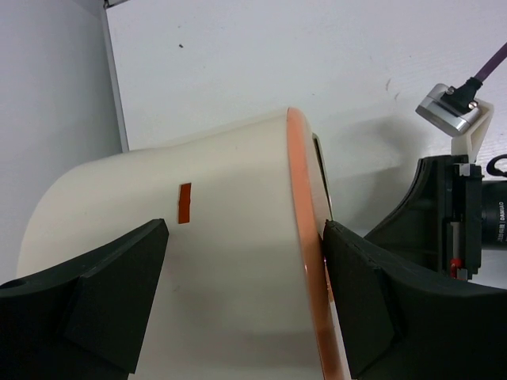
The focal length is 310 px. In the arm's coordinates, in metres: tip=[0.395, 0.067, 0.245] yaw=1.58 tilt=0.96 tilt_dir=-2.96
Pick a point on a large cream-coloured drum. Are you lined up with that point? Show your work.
Large cream-coloured drum: at (242, 312)
Going straight down, the gripper lands at: (242, 228)
Error right in the picture ≈ 0.005 m
Error up in the picture ≈ -0.034 m
Picture right, in the arm's axes = (cos(yaw), sin(yaw)) = (cos(1.58), sin(1.58)) = (-0.009, 1.000)
Picture up, in the arm's axes = (-sin(yaw), cos(yaw)) = (-1.000, -0.009)
Move = error right × picture right + error up × picture up = 0.005 × (-0.009, 1.000) + (-0.034) × (-1.000, -0.009) = (0.034, 0.005) m
Goal = tip + move = (0.395, 0.067) + (0.034, 0.005) = (0.429, 0.072) m
Length of the move = √(0.034² + 0.005²) = 0.034 m
Lined up (within 0.02 m)? 0.034 ≥ 0.02, so no
